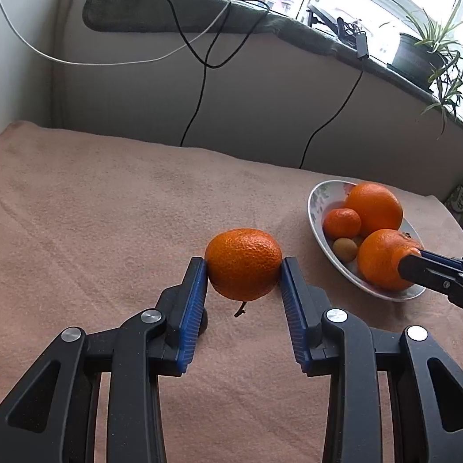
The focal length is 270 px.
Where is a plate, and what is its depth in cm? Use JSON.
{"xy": [328, 195], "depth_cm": 32.4}
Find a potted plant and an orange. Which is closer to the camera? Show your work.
Potted plant: at (422, 69), depth ≈ 51.2 cm
Orange: at (243, 259), depth ≈ 11.4 cm
Comparison: 11.4 < 51.2
Closer: orange
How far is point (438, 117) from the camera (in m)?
0.557
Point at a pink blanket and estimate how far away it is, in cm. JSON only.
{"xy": [61, 229], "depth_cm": 19.5}
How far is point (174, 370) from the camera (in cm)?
6.6
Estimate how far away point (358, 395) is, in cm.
4.7
